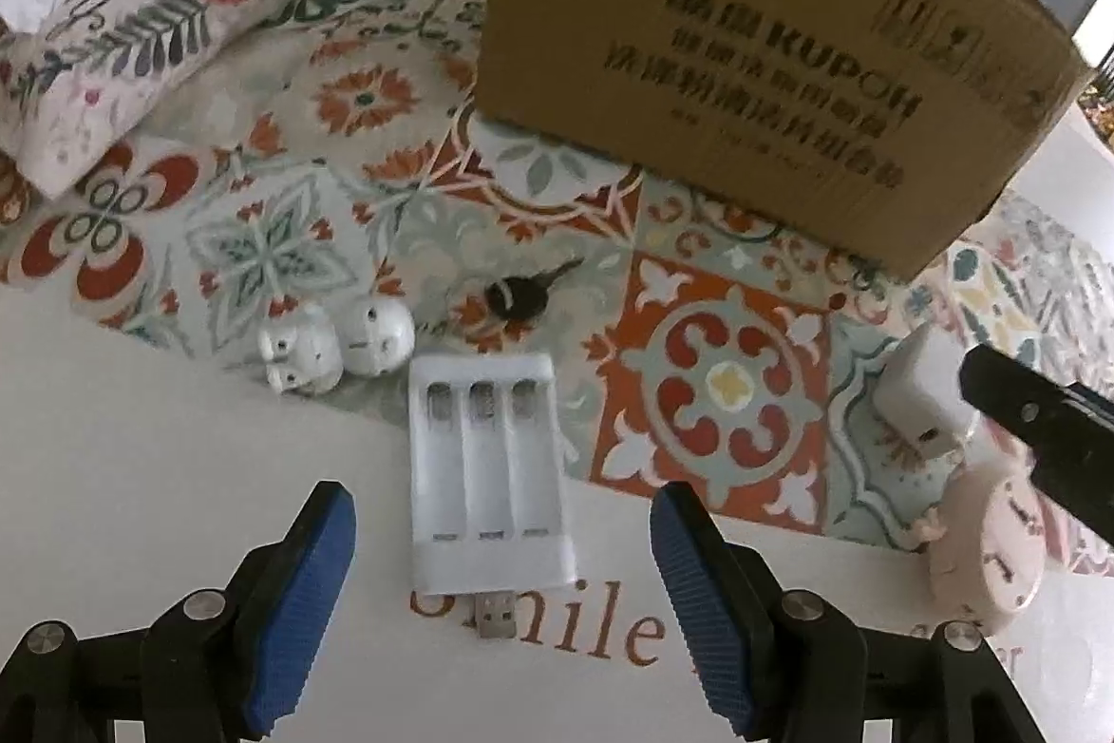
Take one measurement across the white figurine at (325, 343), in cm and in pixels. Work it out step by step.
Actual span ≈ 4.9 cm
Opposite edges: (265, 362), (411, 316)
Span in pixels = √((411 - 265)² + (362 - 316)²) = 153 px
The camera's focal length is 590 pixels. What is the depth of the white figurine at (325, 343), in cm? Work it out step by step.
Depth = focal length × actual span / span in pixels = 590 × 4.9 / 153 = 18.9 cm
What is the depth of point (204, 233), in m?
0.217
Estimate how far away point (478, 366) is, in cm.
18.5
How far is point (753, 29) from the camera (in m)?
0.171
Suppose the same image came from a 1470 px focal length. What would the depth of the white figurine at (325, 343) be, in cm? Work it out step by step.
Depth = focal length × actual span / span in pixels = 1470 × 4.9 / 153 = 47.1 cm
